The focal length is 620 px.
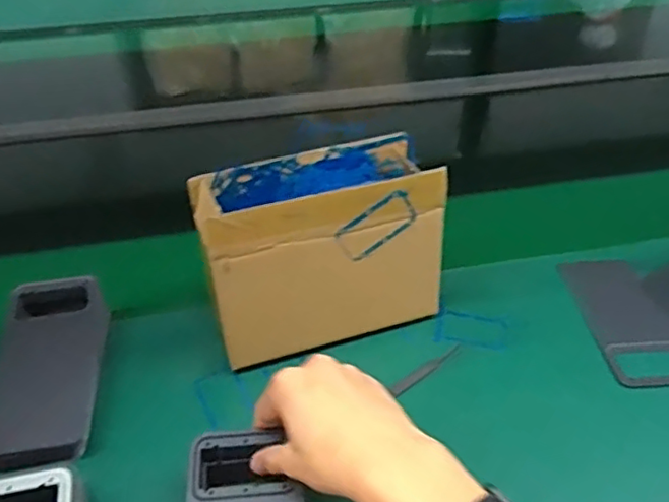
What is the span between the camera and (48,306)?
535 millimetres

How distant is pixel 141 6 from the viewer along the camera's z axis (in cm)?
192.4

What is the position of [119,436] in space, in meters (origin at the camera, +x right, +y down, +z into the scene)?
(-0.166, 0.143, 0.480)

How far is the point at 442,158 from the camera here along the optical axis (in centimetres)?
162.5

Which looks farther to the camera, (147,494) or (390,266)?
(390,266)

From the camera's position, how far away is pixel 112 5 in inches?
72.62

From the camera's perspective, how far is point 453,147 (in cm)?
160.8

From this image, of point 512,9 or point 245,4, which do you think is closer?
point 512,9

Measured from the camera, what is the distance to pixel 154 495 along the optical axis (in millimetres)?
454

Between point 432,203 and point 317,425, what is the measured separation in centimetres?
22.1

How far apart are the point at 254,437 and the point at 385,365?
14.6cm

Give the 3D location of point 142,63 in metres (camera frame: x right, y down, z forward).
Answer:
(-0.775, -0.758, 2.517)

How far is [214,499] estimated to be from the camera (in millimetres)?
394

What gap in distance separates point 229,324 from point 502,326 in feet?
0.799

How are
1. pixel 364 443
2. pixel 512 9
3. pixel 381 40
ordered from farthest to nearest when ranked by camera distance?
1. pixel 381 40
2. pixel 512 9
3. pixel 364 443

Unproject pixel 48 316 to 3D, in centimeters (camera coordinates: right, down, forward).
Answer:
(-24.4, 5.6, 53.0)

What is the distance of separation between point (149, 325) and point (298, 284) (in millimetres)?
163

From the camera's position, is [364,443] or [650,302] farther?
[650,302]

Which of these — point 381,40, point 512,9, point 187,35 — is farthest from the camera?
point 381,40

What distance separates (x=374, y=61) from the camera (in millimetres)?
2803

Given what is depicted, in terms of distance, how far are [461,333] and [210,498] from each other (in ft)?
0.868

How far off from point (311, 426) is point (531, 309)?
0.301 meters

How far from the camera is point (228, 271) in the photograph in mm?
465
